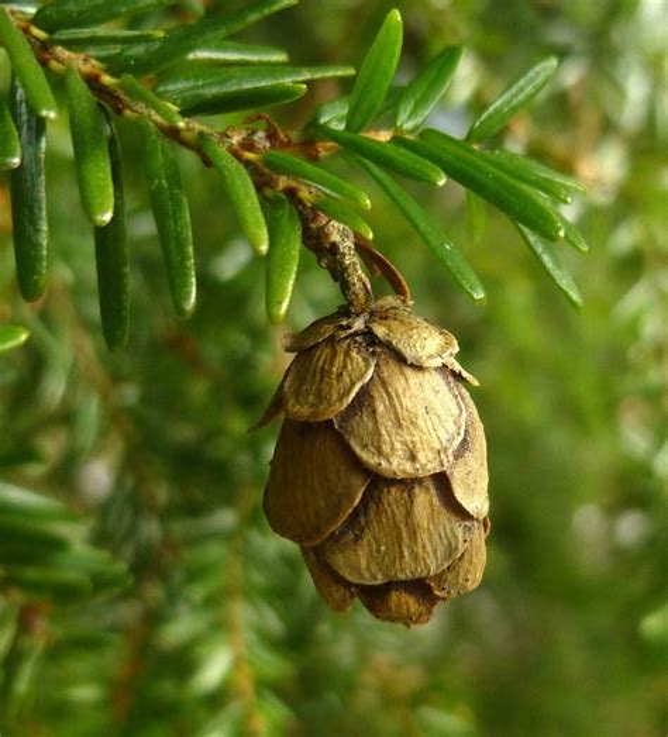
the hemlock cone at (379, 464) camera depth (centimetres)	10.1
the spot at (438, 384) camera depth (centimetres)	10.4
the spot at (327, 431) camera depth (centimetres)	10.2
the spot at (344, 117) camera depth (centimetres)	11.1
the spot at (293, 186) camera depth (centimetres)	10.5
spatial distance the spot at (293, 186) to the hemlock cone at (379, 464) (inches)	0.7
